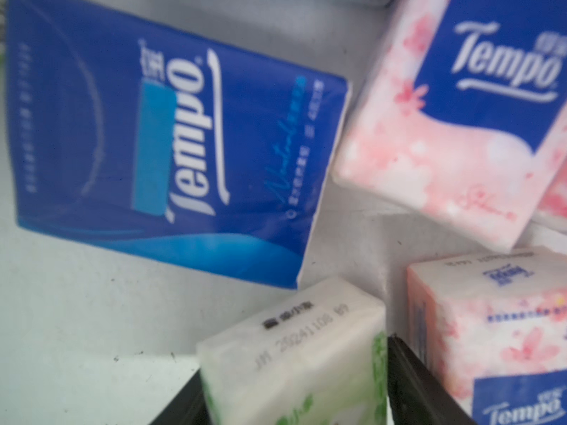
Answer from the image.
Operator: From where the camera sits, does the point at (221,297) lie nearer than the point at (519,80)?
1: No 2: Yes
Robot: 1
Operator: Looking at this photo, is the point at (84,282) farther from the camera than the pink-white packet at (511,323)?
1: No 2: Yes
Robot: 2
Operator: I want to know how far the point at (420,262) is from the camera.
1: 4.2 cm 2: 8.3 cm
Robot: 2
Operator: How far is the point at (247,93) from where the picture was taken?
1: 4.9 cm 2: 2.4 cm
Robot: 1
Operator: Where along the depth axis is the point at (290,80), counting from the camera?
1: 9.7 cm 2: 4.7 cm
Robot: 2
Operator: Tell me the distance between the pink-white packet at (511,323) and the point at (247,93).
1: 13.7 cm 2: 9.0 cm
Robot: 2
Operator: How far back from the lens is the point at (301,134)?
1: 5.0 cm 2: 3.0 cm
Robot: 1
